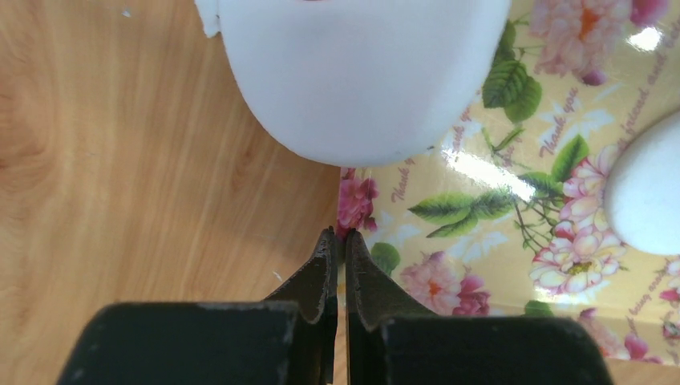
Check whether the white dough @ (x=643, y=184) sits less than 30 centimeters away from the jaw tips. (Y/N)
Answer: Y
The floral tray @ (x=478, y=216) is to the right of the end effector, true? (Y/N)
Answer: Y
